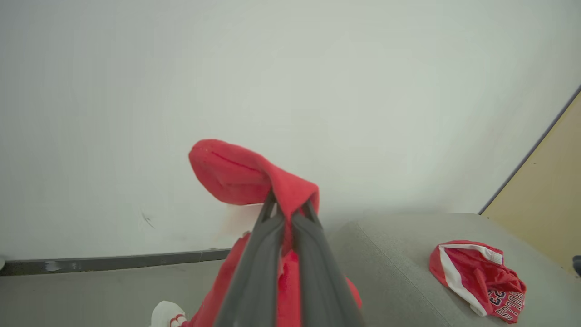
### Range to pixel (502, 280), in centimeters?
Around 43.4 centimeters.

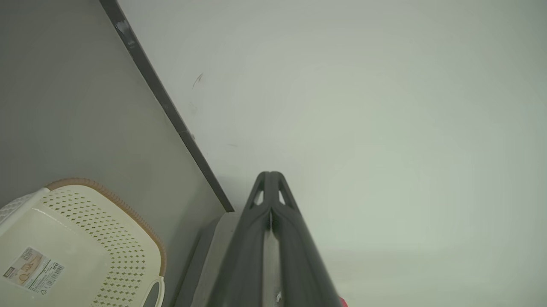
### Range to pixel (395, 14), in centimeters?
Around 54.1 centimeters.

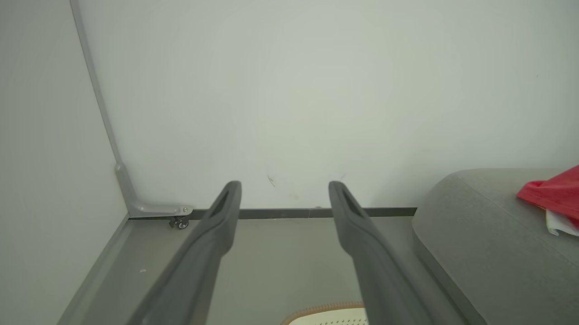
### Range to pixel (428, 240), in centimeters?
Around 67.9 centimeters.

